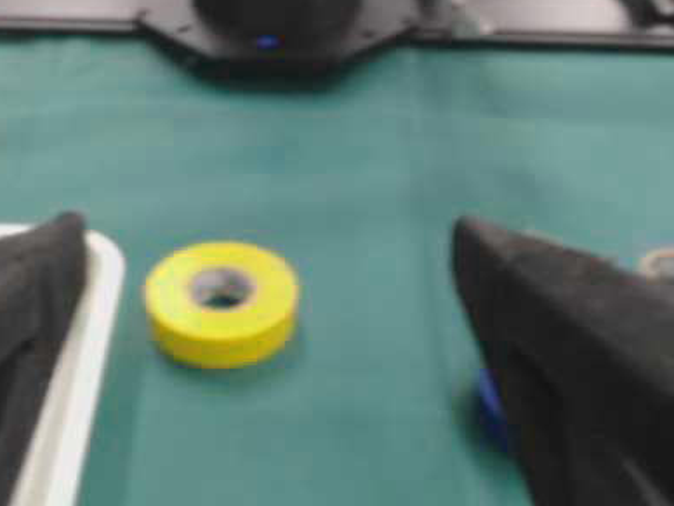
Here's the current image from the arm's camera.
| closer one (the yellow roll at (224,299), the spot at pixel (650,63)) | yellow roll at (224,299) |
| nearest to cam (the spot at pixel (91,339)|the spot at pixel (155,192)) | spot at pixel (91,339) |
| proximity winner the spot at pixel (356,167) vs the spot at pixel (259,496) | spot at pixel (259,496) |
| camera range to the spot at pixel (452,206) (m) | 0.659 |
